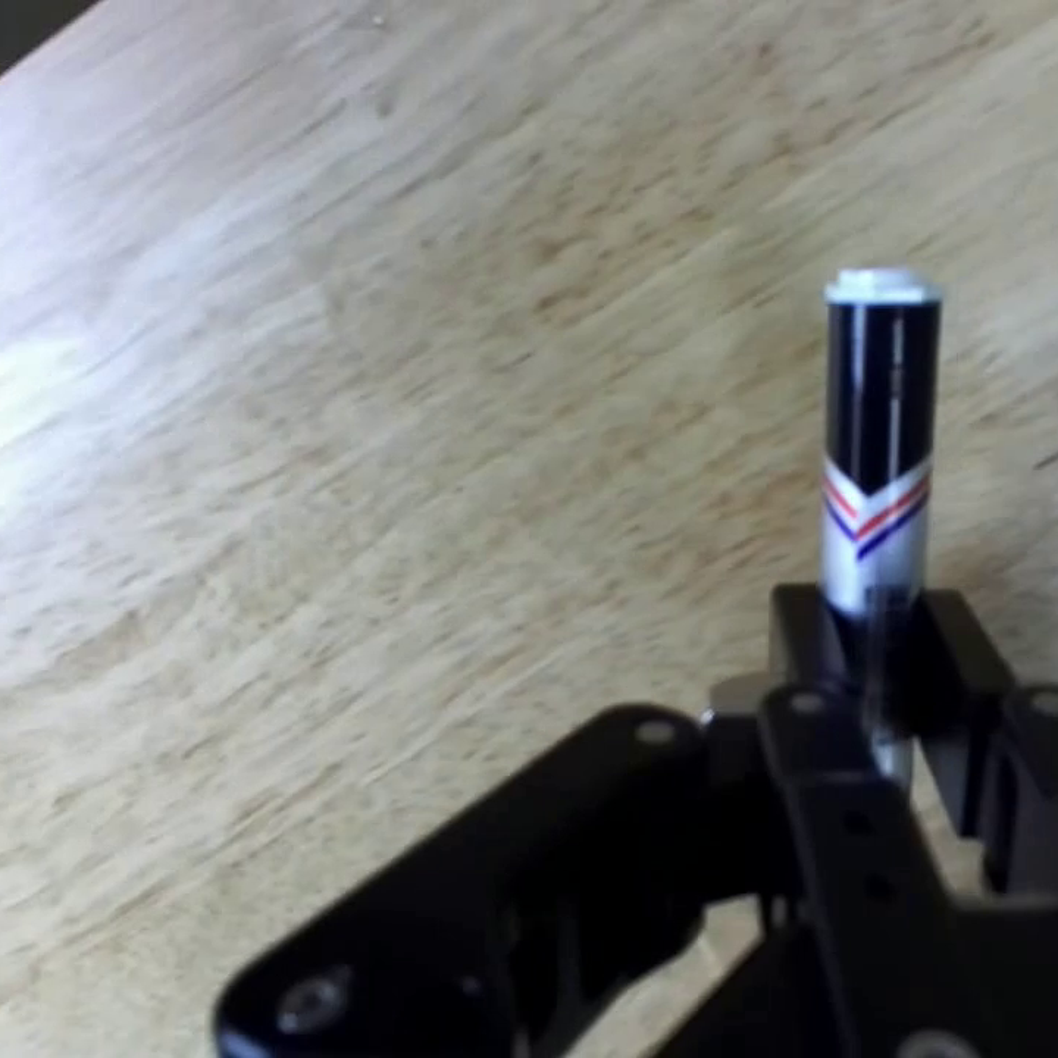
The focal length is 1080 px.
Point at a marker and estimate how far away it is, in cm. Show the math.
Location: (880, 299)
Edge pixels: (823, 526), (928, 527)
Apparent size = sqrt((928 - 823)^2 + (527 - 526)^2) = 105 px
Real size ≈ 1.5 cm
Distance = focal length * real size / apparent size = 1080 * 1.5 / 105 = 15.4 cm
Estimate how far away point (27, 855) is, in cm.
21.4
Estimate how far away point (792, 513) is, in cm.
19.1
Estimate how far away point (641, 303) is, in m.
0.186
